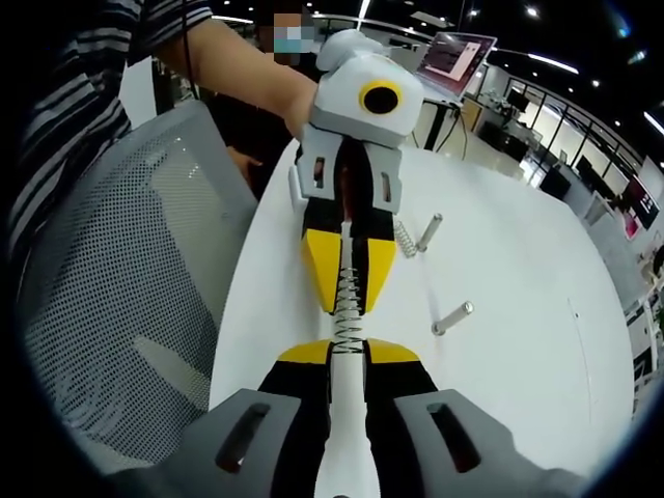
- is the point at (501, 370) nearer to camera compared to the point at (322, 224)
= no
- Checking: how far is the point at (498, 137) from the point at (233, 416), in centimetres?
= 519.6
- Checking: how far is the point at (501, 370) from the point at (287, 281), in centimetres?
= 26.7
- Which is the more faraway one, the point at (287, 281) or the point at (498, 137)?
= point at (498, 137)
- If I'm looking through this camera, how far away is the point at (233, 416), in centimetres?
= 4.3
